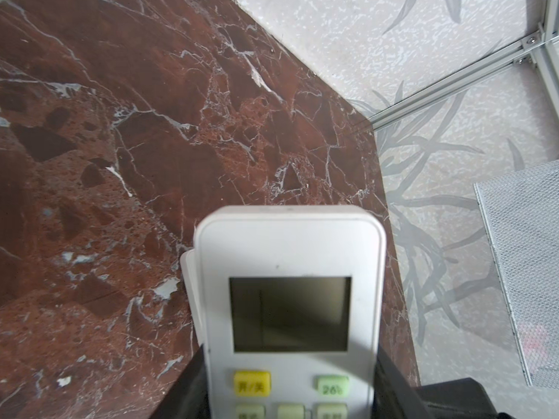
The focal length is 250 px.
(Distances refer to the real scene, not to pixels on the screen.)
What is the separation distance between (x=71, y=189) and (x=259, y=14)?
40.0cm

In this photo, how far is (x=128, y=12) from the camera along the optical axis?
0.254 metres

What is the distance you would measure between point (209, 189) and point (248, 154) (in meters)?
0.080

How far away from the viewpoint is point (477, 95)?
579 millimetres

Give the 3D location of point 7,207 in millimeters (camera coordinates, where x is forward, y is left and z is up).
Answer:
(166, 168, 1)

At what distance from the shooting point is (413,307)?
629mm

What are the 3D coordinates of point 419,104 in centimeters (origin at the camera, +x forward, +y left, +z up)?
(65.2, -37.4, 26.2)

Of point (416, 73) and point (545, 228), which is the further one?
point (416, 73)

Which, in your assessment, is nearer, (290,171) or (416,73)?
(290,171)

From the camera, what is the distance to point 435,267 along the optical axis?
0.605 m

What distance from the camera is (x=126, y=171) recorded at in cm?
22.0

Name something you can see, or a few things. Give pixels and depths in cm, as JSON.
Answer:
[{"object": "white remote", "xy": [288, 253], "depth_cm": 7.0}]

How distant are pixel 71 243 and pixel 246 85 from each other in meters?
0.269

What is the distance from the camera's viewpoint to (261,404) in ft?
0.260

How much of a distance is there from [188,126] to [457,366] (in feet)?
2.341

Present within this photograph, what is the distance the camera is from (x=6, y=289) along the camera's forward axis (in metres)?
0.158

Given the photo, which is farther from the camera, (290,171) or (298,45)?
(298,45)

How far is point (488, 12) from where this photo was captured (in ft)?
1.509
